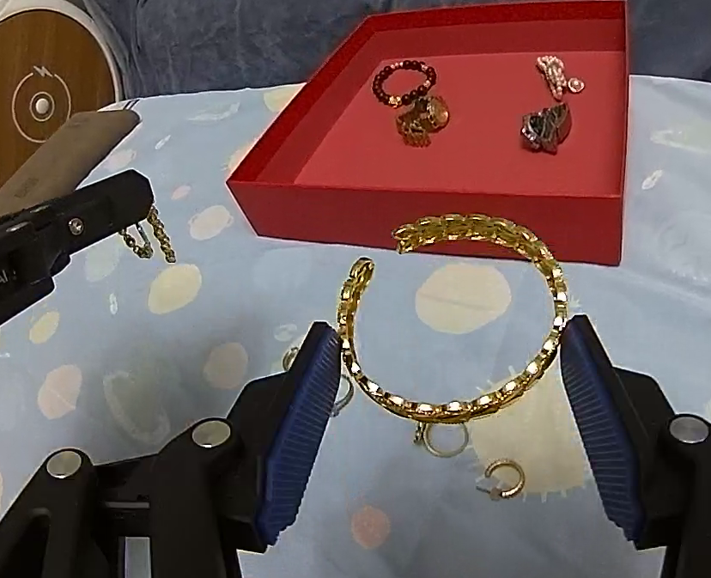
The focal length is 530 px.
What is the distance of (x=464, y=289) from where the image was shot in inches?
10.95

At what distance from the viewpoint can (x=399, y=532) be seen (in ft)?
0.691

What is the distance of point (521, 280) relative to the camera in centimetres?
26.9

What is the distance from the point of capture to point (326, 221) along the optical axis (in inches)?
12.43

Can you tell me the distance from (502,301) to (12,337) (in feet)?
1.291

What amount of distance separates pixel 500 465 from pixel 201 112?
0.451m

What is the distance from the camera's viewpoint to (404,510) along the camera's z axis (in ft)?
0.709

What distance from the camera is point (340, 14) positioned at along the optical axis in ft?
2.772

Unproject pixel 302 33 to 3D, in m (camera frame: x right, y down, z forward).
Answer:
(-0.112, -0.468, 0.905)

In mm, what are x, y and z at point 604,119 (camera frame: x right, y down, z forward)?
(171, -114, 322)

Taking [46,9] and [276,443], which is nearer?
[276,443]

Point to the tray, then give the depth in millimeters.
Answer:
(475, 128), 364 millimeters

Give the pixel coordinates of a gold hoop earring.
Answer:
[504,481]

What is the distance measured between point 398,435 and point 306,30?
0.861 meters

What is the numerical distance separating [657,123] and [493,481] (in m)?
0.257

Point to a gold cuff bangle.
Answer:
[455, 399]

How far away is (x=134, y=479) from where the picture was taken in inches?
3.27

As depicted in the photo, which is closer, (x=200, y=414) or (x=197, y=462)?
(x=197, y=462)

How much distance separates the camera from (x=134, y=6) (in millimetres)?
1084

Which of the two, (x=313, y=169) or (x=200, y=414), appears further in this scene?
(x=313, y=169)
